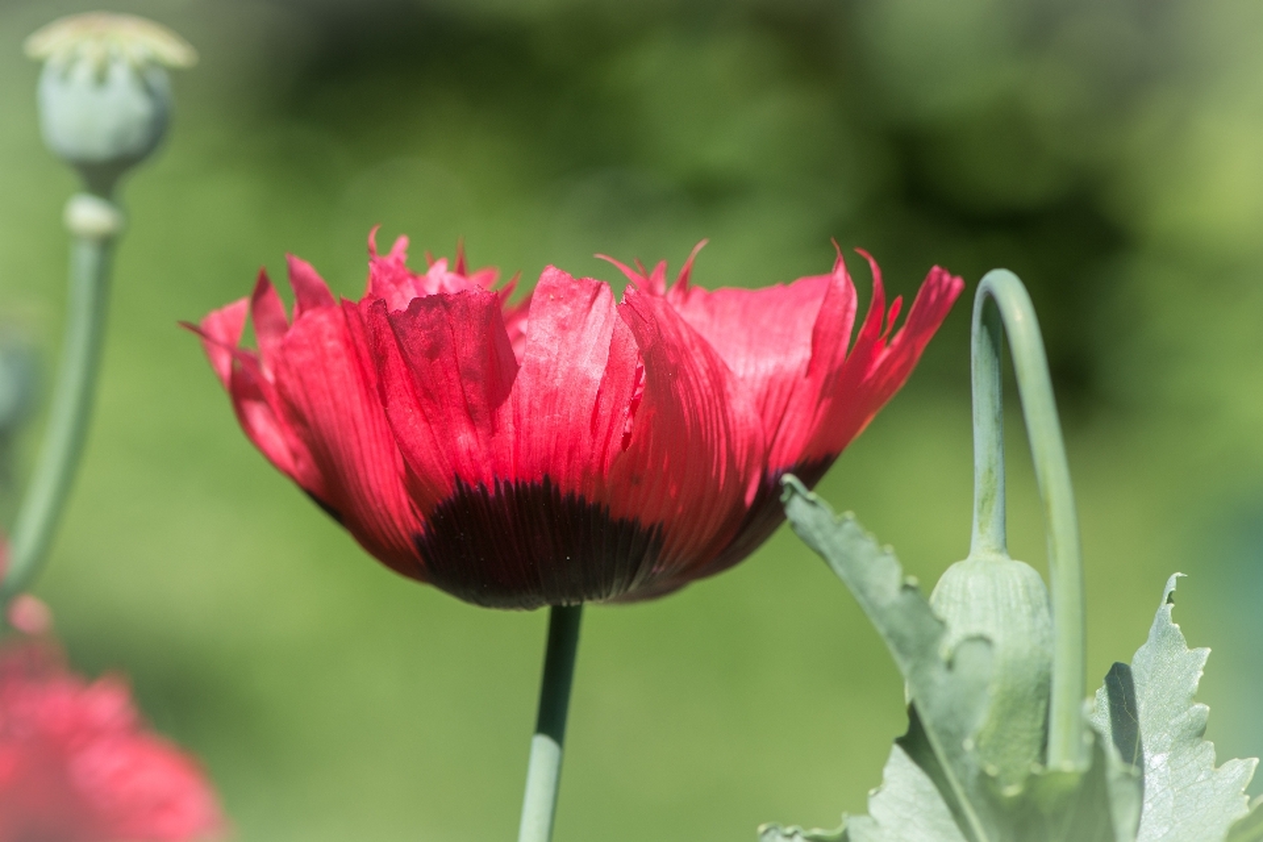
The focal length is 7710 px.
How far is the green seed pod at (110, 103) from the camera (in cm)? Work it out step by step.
Opposite edges: (166, 27), (51, 150)
True size ~ 2.3 cm
Size in pixels = sqrt((166 - 51)**2 + (150 - 27)**2) = 168 px
Depth = focal length * true size / size in pixels = 7710 * 2.3 / 168 = 105.6 cm
